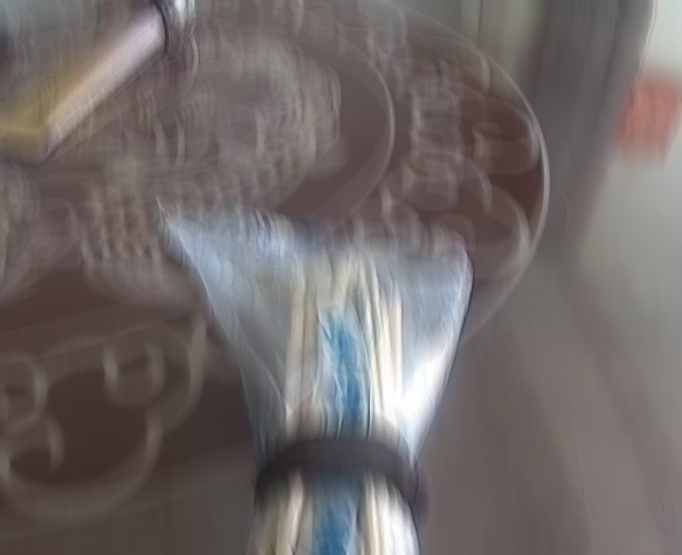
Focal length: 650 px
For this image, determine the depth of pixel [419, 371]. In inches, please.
5 inches.
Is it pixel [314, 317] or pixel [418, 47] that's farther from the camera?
Pixel [418, 47].
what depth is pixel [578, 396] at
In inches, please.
6 inches.
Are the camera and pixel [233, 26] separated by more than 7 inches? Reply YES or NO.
YES.
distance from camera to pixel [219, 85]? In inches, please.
10 inches.
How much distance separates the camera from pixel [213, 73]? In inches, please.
11 inches.
